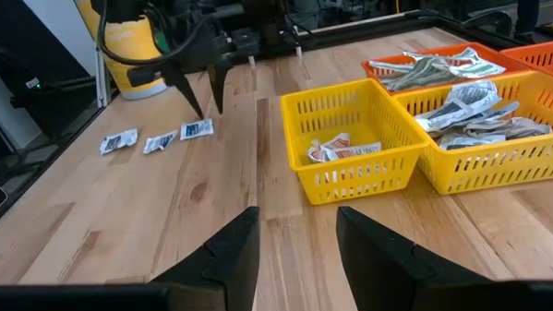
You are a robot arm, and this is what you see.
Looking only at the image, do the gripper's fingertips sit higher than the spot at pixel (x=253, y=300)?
yes
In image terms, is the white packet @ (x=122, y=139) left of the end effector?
yes
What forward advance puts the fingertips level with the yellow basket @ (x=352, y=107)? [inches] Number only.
10.8
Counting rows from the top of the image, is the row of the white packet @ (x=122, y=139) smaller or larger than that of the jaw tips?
smaller
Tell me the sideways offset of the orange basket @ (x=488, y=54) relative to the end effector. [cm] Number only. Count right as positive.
25.3
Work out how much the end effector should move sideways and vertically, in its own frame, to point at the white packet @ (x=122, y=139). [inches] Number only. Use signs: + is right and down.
[-9.6, 2.6]
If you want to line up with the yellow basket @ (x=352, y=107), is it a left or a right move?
right
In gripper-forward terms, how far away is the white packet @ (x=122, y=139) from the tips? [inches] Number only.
13.8
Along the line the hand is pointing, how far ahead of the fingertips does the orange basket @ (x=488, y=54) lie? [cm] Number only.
29.5
